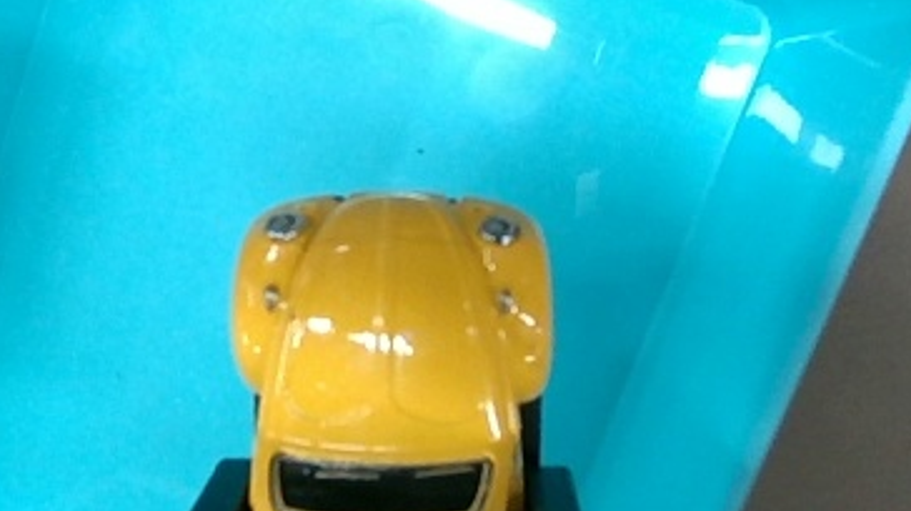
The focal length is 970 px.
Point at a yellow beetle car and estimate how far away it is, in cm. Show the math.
Pixel: (391, 314)
Edge pixels: (251, 484), (521, 484)
Size in pixels = 521 - 251 = 270 px
True size ≈ 3.8 cm
Depth = focal length * true size / size in pixels = 970 * 3.8 / 270 = 13.7 cm
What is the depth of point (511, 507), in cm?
13.5
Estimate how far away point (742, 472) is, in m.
0.220
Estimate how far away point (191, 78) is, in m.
0.315
